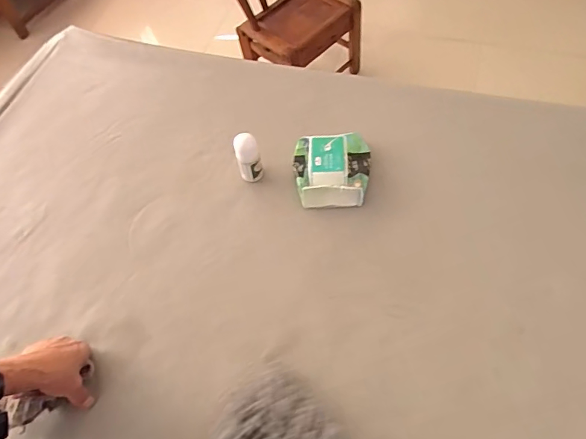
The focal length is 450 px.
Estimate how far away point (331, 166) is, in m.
0.738
